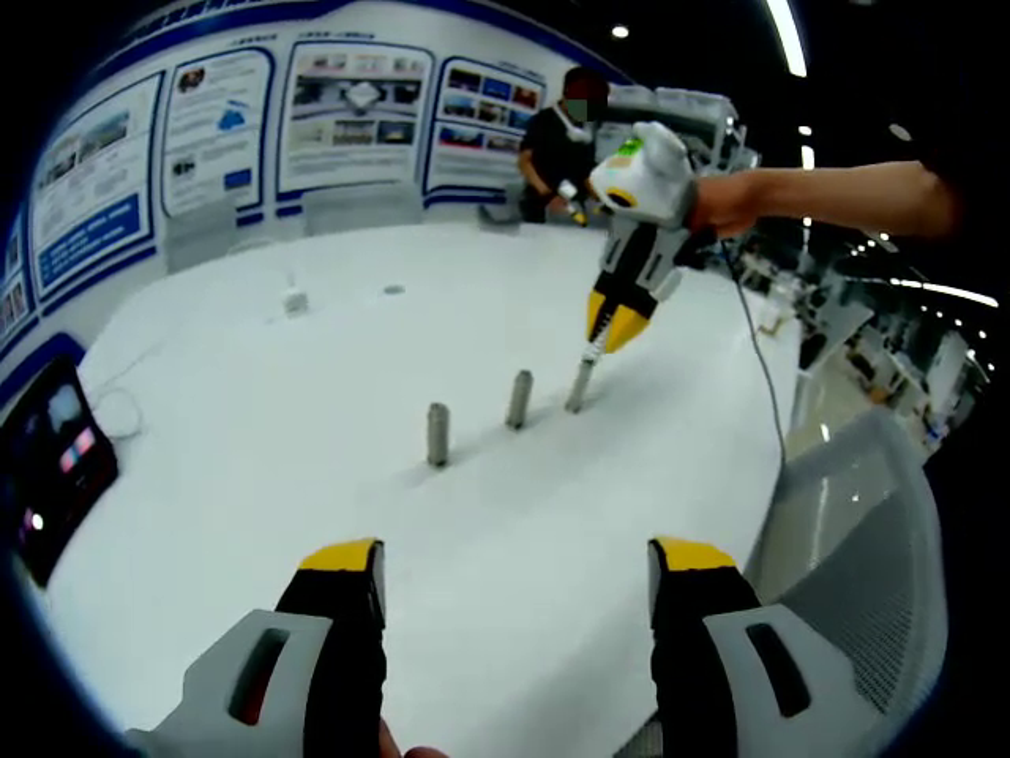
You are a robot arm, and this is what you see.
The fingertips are 9.4 centimetres off the tabletop.
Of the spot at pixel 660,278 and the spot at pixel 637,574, the spot at pixel 660,278 is higher.
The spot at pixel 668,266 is 16.6 centimetres above the tabletop.
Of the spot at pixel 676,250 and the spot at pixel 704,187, the spot at pixel 676,250 is lower.
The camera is 20.7 centimetres above the tabletop.
